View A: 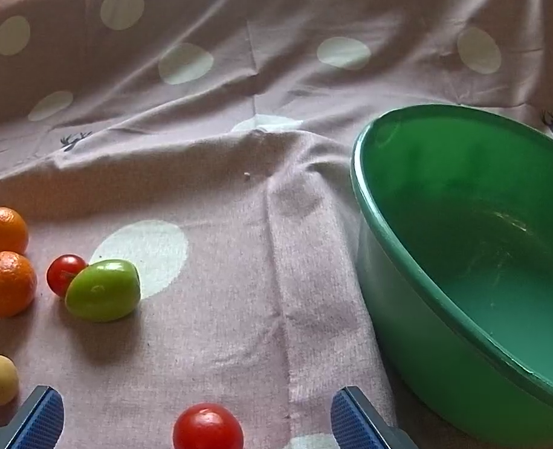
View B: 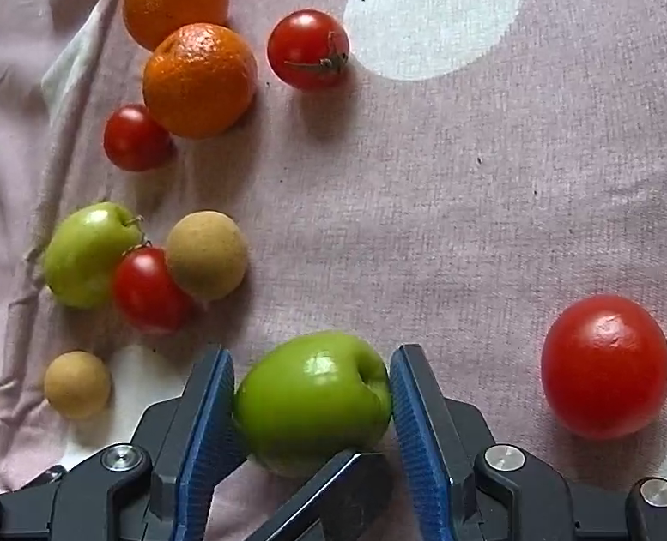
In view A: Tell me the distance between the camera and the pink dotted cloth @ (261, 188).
260 mm

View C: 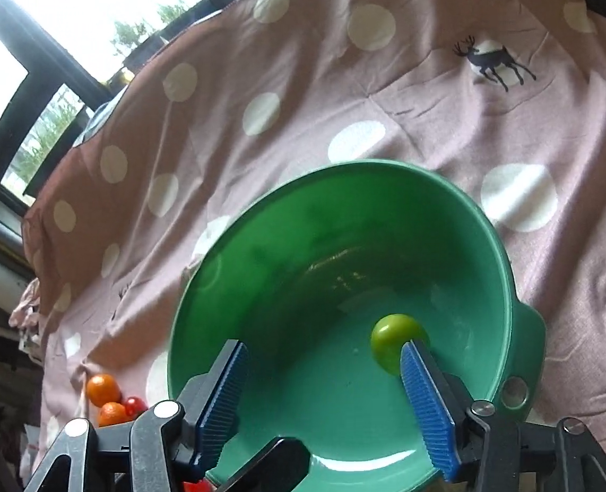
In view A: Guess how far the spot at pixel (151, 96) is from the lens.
401 mm

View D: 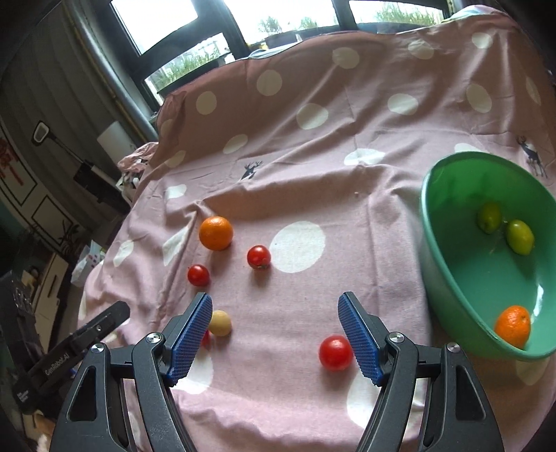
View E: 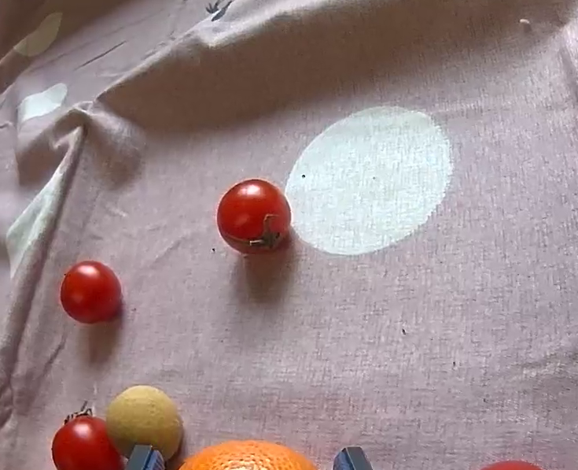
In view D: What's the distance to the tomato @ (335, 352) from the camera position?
144 mm

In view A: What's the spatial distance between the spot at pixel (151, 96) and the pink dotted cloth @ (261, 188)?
229 mm

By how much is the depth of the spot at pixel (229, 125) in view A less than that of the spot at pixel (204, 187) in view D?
56 mm

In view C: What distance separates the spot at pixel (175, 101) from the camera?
488 mm

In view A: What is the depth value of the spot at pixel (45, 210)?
259 mm

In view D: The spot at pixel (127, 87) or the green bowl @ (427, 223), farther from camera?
the spot at pixel (127, 87)

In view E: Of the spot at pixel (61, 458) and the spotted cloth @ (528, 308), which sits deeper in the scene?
the spot at pixel (61, 458)

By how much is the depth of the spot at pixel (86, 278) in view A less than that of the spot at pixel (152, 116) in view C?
326 mm

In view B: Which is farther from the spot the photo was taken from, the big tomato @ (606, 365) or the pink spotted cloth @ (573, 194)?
the pink spotted cloth

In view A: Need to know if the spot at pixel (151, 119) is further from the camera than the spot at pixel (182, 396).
yes

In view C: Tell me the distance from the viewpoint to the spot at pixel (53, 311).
586 mm

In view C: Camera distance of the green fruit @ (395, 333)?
164 mm

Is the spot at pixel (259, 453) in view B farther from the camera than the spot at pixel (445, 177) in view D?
no

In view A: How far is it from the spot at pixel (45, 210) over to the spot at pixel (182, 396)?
199 mm

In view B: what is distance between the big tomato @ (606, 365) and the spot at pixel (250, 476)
110 mm

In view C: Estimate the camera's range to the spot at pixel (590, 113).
206 mm

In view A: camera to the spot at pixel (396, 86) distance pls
425 mm

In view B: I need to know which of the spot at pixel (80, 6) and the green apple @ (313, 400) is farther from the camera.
the spot at pixel (80, 6)

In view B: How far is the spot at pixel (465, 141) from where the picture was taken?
145 mm

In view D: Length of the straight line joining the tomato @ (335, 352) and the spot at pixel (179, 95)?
704 mm

